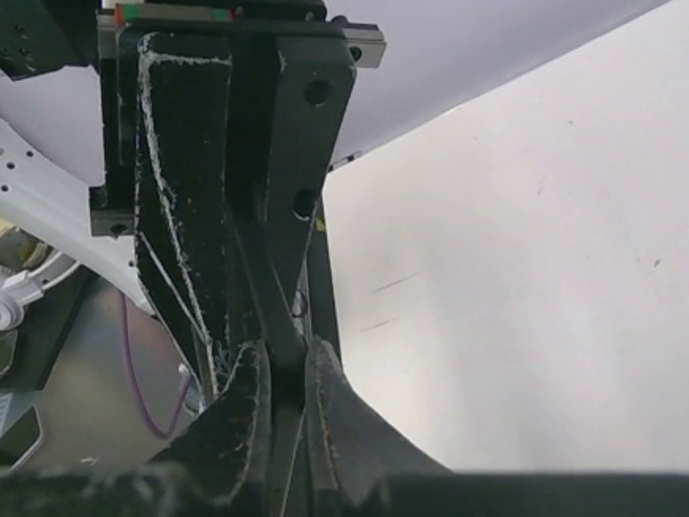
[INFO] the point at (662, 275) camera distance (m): 0.476
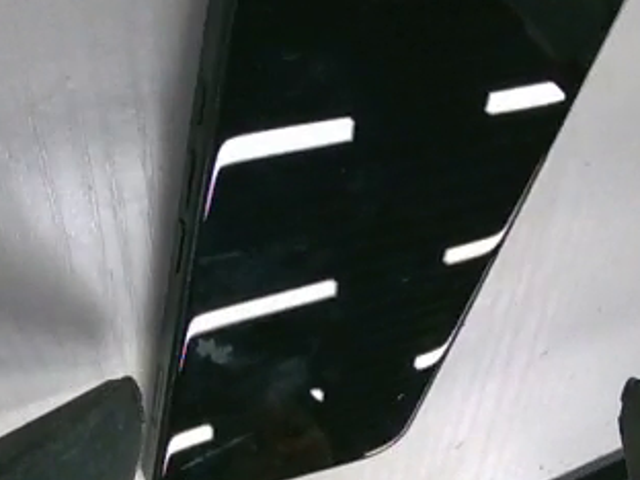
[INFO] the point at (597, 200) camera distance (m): 0.193
